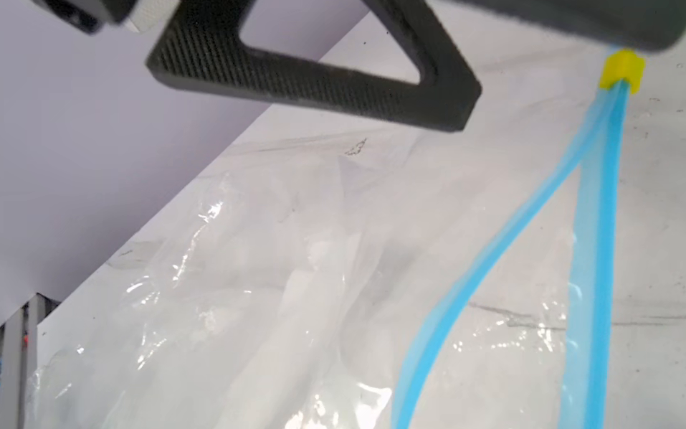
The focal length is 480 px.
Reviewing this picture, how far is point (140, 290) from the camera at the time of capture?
16.40 inches

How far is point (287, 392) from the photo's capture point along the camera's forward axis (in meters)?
0.26

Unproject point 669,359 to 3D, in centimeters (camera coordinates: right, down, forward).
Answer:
(12.0, 5.0, 16.5)

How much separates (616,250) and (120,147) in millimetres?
471

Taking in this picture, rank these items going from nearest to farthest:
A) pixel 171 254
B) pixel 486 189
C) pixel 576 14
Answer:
pixel 576 14 < pixel 486 189 < pixel 171 254

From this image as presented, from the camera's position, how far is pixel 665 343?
0.555 ft

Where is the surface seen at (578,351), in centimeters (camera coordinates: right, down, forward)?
(9.6, 5.2, 18.5)

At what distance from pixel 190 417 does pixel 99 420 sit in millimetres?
87

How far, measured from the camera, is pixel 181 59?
0.12m

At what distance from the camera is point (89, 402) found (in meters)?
0.35

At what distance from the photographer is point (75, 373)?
1.270ft

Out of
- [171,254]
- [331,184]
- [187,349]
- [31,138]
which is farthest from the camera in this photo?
[31,138]

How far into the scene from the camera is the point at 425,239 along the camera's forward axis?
0.27 meters

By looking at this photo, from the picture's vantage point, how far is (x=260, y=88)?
0.12 m

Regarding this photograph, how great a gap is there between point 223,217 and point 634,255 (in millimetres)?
317

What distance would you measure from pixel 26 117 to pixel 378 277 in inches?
15.11

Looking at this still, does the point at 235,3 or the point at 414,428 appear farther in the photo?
the point at 414,428

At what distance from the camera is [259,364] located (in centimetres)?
28.1

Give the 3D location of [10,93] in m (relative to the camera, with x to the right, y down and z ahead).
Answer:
(-0.293, -0.099, 0.462)

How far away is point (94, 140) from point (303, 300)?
324 mm

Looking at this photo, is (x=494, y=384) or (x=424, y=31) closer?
(x=424, y=31)

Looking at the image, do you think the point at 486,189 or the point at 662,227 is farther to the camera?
the point at 486,189

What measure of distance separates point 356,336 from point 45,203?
0.40 m
